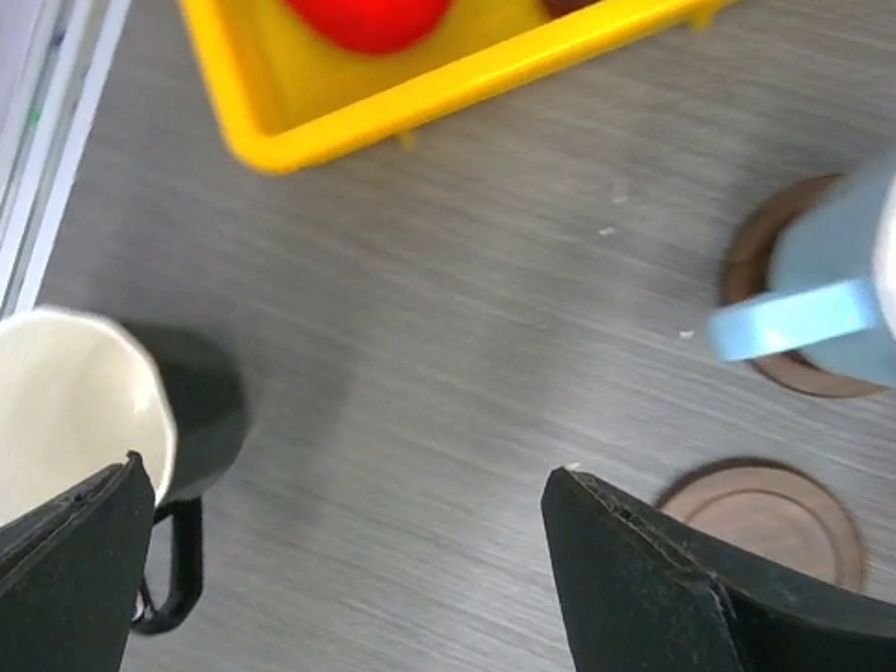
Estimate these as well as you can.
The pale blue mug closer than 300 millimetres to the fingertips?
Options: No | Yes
Yes

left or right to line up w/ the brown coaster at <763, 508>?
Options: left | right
right

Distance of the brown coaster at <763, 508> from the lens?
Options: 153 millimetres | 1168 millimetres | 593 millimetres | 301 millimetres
301 millimetres

